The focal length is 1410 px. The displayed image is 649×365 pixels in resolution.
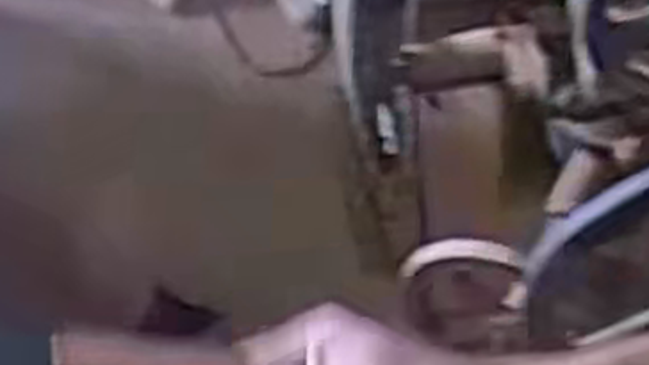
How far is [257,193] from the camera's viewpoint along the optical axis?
6.149 ft

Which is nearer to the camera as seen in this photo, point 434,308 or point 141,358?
point 141,358

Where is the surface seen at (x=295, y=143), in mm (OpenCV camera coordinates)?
(-39, -52, 1887)

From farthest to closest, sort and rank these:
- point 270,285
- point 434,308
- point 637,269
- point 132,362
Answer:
point 270,285 > point 434,308 > point 637,269 > point 132,362

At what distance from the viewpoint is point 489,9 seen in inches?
43.34

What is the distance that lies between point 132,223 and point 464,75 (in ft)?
2.503

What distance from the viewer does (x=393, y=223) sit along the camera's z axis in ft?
5.722

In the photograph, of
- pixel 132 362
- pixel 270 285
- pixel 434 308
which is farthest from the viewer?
pixel 270 285

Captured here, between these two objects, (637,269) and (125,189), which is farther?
(125,189)

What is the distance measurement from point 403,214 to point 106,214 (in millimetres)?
382

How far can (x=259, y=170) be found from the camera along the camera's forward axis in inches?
73.90

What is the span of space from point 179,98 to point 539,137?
1.526 ft

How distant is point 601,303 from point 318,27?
1076 millimetres

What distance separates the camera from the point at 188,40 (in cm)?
204.0

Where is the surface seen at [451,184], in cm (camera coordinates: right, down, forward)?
(15.5, 0.2, 173.1)

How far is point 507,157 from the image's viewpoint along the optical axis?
1.718 m

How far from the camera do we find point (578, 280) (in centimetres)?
91.0

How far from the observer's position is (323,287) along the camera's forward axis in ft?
5.752

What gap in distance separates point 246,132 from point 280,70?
0.101 metres

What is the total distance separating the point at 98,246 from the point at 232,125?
238mm

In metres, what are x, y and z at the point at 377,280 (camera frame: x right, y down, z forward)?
(0.065, 0.122, 1.778)

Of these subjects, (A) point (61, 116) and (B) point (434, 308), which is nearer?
(B) point (434, 308)

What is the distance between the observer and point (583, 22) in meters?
0.884
